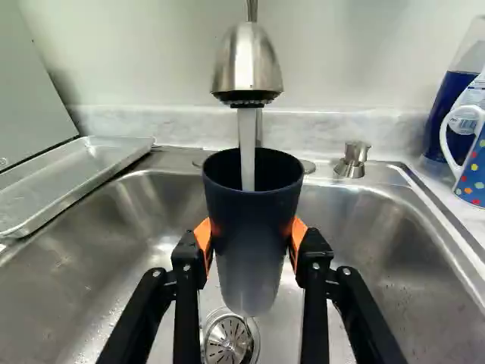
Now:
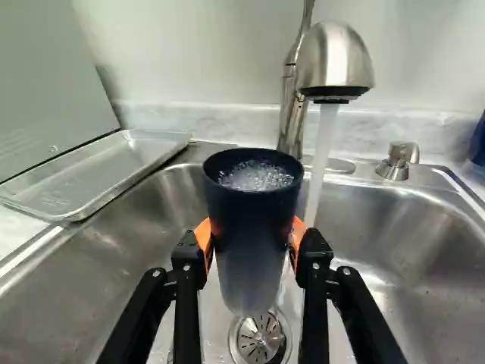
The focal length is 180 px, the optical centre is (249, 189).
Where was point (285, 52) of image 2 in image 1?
hidden
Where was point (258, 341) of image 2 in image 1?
[226, 348]
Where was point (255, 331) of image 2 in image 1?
[224, 337]
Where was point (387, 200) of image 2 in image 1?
[346, 197]
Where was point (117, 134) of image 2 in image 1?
[75, 142]
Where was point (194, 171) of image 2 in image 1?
[156, 177]
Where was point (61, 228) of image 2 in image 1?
[4, 246]
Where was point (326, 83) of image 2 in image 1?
[235, 87]
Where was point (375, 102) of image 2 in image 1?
[331, 102]
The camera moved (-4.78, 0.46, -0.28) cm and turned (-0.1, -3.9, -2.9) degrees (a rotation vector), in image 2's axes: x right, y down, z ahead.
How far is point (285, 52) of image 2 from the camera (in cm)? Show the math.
In image 1: hidden, so can't triangulate
Depth ≈ 36.3 cm
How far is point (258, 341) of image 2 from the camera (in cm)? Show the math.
In image 1: (226, 348)
Lens distortion: small
Corrected for the turn = (226, 348) rotated by (0.1, 3.9, 2.9) degrees = (230, 345)
Disparity in x = 230 - 258 = -28 px
Pixels from centre = 230 - 249 = -19 px
Depth = (focal length * move right - pixels from centre * move ahead) / disparity = (180 * (-4.78) - (-19) * (-0.28)) / (-28) = (-860.4 - 5.32) / (-28) = -865.72 / (-28) = 30.9 cm
